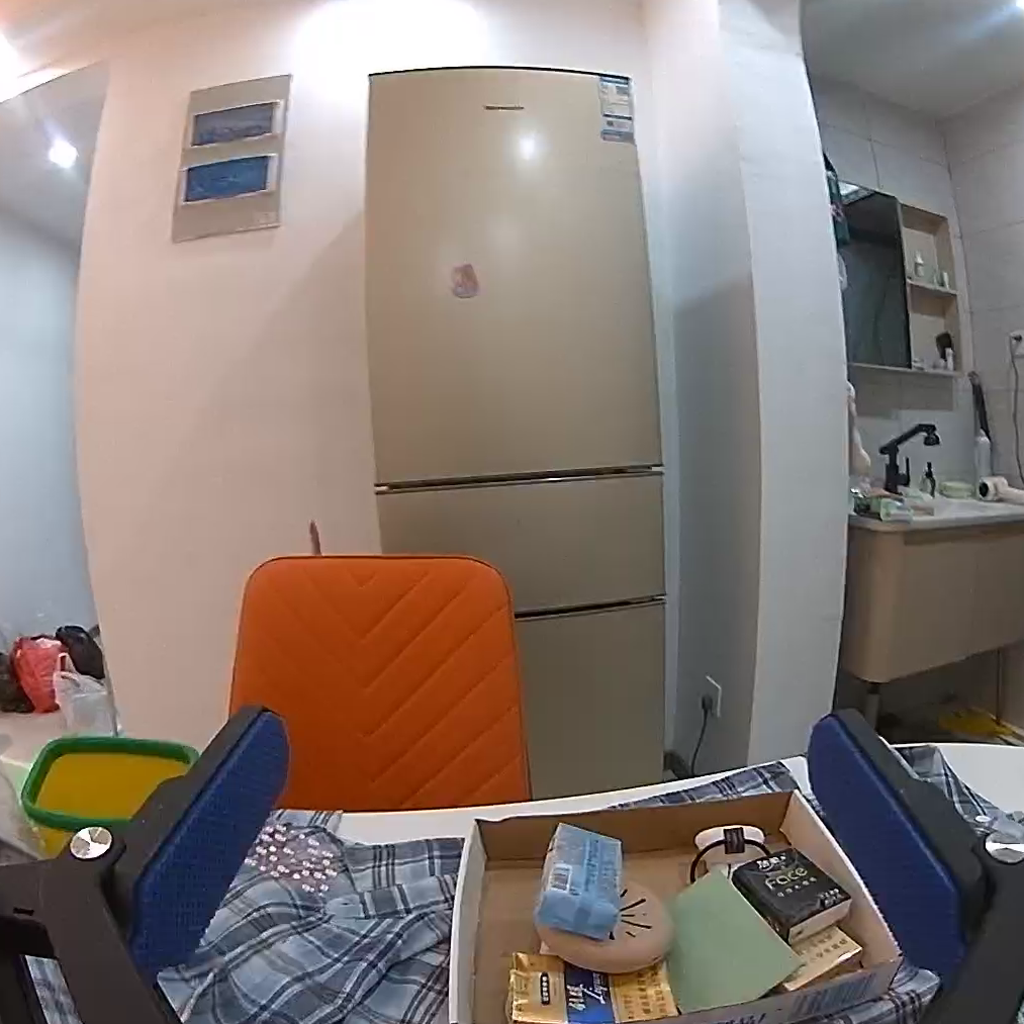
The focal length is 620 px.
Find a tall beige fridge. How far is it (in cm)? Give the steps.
Location: (509, 301)
Opposite edges: (374, 439), (658, 423)
Span in the image = √((658 - 374)² + (439 - 423)²) = 284 px
Physical span ≈ 50.7 cm
Distance = focal length × physical span / span in the image = 620 × 50.7 / 284 = 110.7 cm
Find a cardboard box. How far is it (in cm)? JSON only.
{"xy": [493, 921], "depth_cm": 34.3}
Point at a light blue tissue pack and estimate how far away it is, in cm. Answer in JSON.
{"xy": [577, 899], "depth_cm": 27.9}
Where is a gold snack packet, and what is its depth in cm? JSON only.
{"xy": [549, 995], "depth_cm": 25.1}
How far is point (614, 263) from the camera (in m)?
1.058
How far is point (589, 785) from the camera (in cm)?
119.6
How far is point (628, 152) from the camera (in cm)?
103.1
